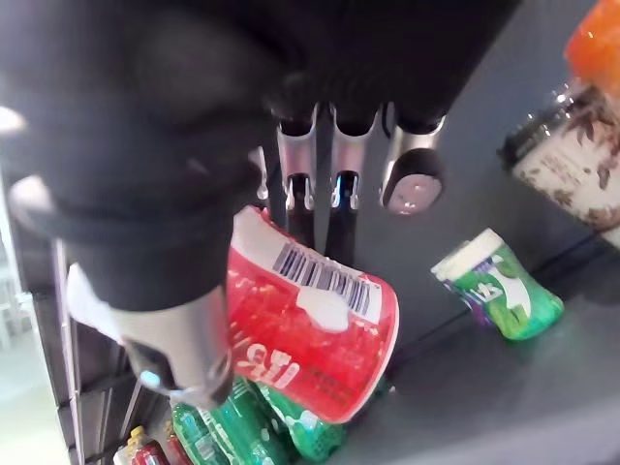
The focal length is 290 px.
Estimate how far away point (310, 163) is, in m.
0.15
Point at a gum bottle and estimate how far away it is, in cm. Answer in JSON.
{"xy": [499, 285], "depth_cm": 28.2}
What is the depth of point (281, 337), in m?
0.10
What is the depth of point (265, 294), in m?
0.10
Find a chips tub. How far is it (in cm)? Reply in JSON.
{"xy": [310, 330], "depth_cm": 10.5}
